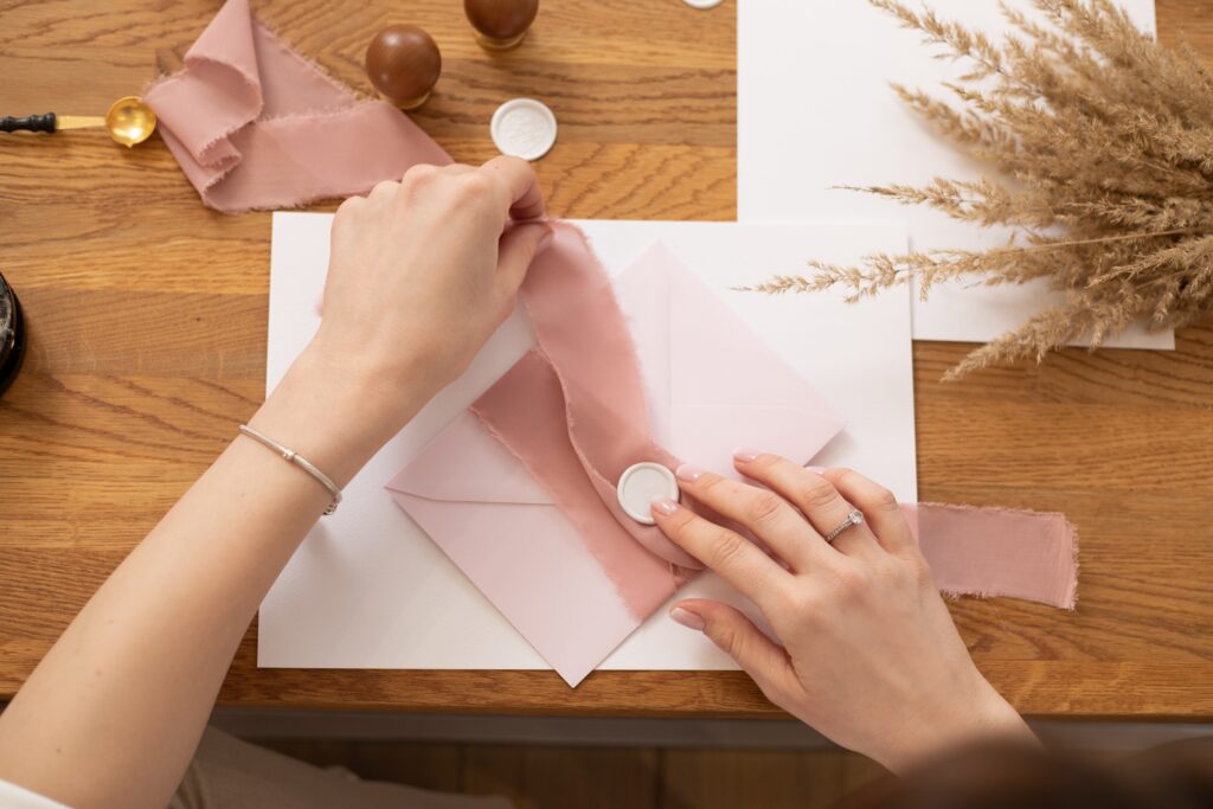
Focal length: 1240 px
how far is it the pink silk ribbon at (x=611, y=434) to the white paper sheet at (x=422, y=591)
They're about 11.2 cm apart.
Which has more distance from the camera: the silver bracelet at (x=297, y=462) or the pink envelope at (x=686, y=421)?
It's the pink envelope.
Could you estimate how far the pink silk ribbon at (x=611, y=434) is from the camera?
It's 57.2 cm away.
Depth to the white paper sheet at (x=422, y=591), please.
Roughly 56.5 cm.
